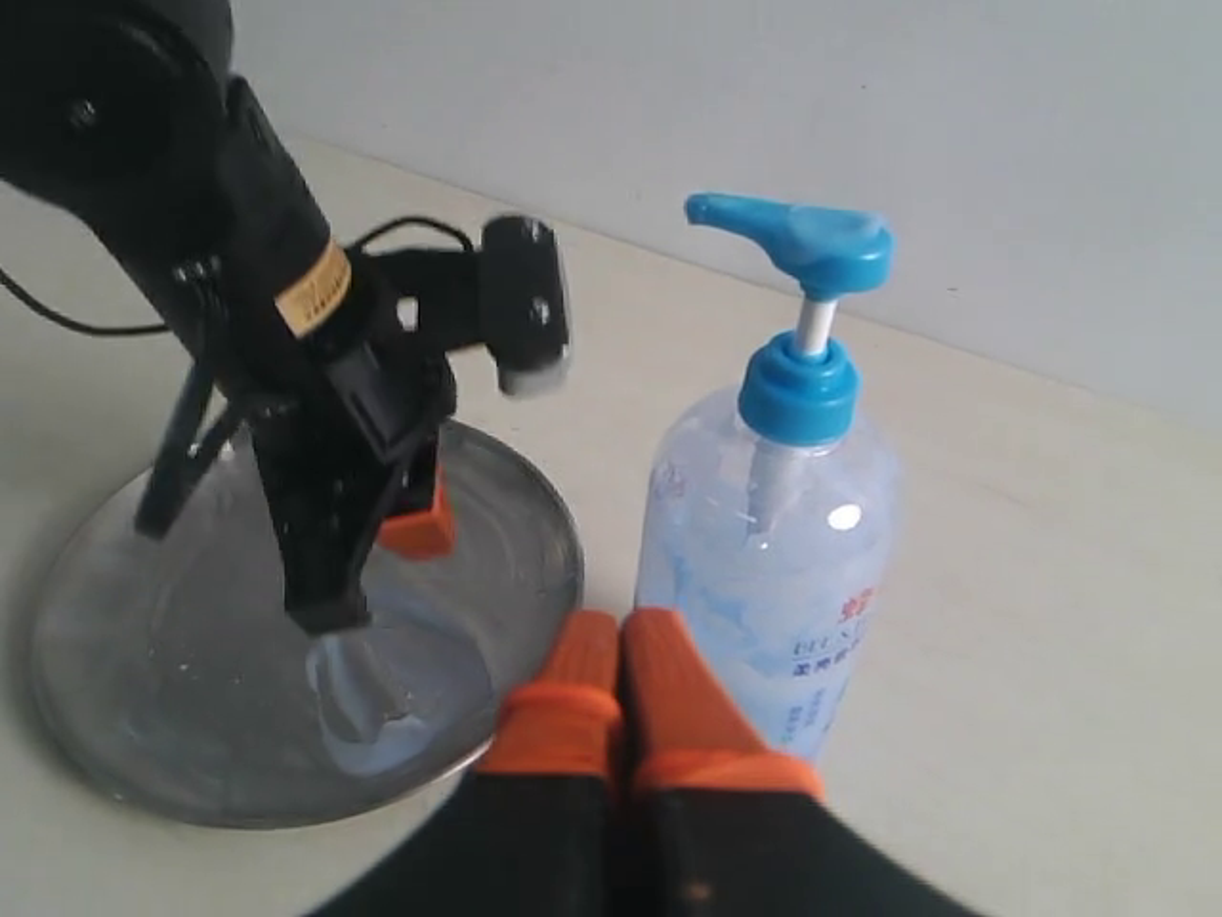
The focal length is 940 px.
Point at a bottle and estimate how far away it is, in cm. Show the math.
Pixel: (774, 482)
Edges: (656, 462), (897, 494)
Apparent size = sqrt((897 - 656)^2 + (494 - 462)^2) = 243 px
Actual size ≈ 8.0 cm
Distance from the camera = focal length * actual size / apparent size = 940 * 8.0 / 243 = 30.9 cm
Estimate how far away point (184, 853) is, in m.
0.379
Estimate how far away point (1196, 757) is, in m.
0.440
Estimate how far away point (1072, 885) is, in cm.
39.1
